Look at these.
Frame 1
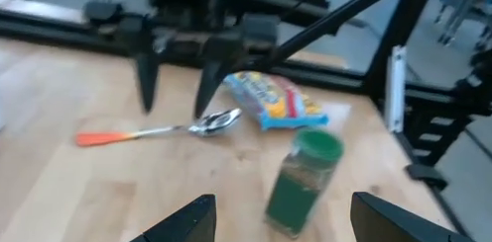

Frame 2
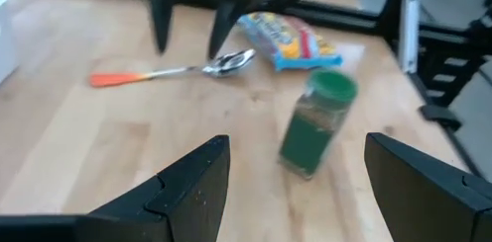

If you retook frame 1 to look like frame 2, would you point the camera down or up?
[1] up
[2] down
[2]
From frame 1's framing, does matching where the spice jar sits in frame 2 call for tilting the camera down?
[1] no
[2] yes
[2]
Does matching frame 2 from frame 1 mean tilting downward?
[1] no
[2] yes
[2]
